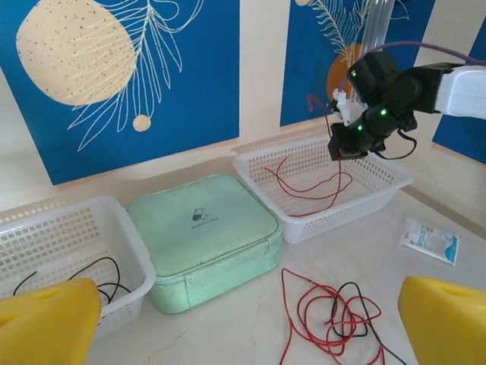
[request] I want to know how far the white basket at pixel (378, 178) is from the camera.
(1) 21 cm
(2) 136 cm
(3) 73 cm
(4) 39 cm
[reply] (3) 73 cm
[request] Any idea how wide the green case at pixel (211, 237) is?
(1) 23 cm
(2) 129 cm
(3) 41 cm
(4) 73 cm
[reply] (1) 23 cm
[request] Of the two, the green case at pixel (211, 237) and the small packet at pixel (427, 239), which one is farther back?
(1) the green case
(2) the small packet
[reply] (2) the small packet
[request] How distant is the white basket at pixel (378, 178) from the green case at pixel (211, 237)?
(1) 12 cm
(2) 46 cm
(3) 24 cm
(4) 88 cm
[reply] (2) 46 cm
